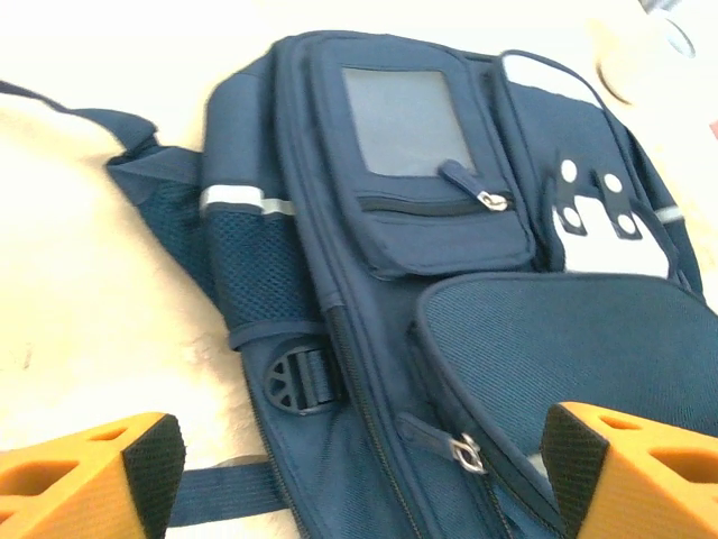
Query: If someone slid the black buckle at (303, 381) over to the zip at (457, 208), would it travel up or down in the frame?
Options: down | up
Result: up
Query: In the frame, is the black buckle to the right or to the left of the bag at (440, 252)?
Options: left | right
Result: left
Query: Going from the zip at (457, 208) to the bag at (440, 252), what are the camera-frame left/right, up/down and forward/back distances?
Options: left by 1.4 centimetres, down by 2.7 centimetres, back by 2.0 centimetres | left by 1.4 centimetres, up by 2.7 centimetres, back by 2.0 centimetres
Result: left by 1.4 centimetres, down by 2.7 centimetres, back by 2.0 centimetres
Query: Which is it in the photo: is the black buckle to the left or to the right of the pocket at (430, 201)?
Options: left | right
Result: left
Query: In image coordinates, must the pocket move up or down to reach the black buckle?
Options: up | down
Result: down
